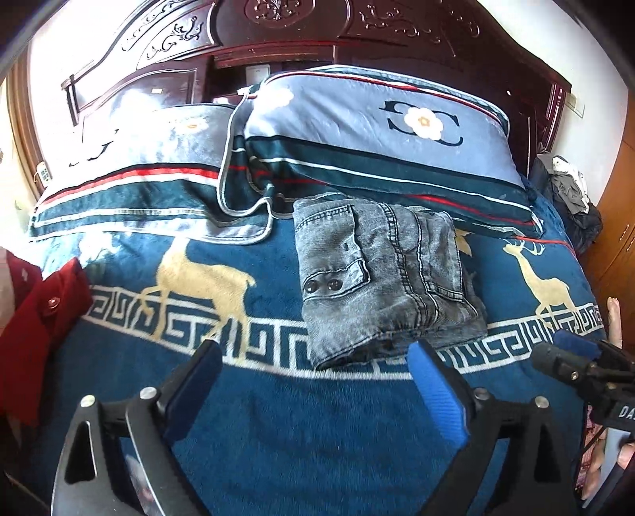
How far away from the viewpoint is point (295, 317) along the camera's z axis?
0.27 meters

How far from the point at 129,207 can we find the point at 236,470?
429 mm

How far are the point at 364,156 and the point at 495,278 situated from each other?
311 mm

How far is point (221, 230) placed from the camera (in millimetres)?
338

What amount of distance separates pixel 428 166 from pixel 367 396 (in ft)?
1.35

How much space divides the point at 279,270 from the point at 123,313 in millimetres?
220

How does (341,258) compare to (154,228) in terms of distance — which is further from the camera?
(154,228)

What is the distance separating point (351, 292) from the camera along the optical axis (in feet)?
0.76

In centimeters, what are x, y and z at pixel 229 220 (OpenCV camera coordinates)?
(-12.9, -7.9, 35.3)

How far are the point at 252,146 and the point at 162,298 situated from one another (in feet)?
0.94

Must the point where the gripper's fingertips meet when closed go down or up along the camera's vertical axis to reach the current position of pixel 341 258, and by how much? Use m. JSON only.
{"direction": "up", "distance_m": 0.050}

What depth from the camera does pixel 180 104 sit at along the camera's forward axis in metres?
0.52

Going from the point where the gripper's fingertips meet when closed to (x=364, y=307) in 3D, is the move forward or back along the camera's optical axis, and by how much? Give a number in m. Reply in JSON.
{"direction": "forward", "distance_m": 0.079}

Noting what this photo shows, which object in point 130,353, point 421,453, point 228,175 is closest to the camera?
point 421,453

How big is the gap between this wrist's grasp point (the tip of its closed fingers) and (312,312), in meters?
0.10

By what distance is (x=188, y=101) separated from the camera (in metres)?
0.52

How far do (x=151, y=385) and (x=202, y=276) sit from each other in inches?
6.01

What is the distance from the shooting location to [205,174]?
333 millimetres

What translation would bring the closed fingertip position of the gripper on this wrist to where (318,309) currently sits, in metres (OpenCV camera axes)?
(0.004, 0.000, 0.097)

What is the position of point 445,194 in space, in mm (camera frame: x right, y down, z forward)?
(249, -147, 396)

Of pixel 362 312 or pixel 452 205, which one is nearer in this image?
pixel 362 312

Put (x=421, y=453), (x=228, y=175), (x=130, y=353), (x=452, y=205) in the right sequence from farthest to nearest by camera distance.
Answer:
(x=452, y=205) → (x=228, y=175) → (x=130, y=353) → (x=421, y=453)

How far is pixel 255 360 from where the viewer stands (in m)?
0.23

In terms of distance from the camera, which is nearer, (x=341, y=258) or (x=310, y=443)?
(x=310, y=443)

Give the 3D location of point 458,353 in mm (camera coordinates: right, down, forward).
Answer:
(170, 95, 239)

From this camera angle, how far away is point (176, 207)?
338 millimetres

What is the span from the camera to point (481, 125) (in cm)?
38.6
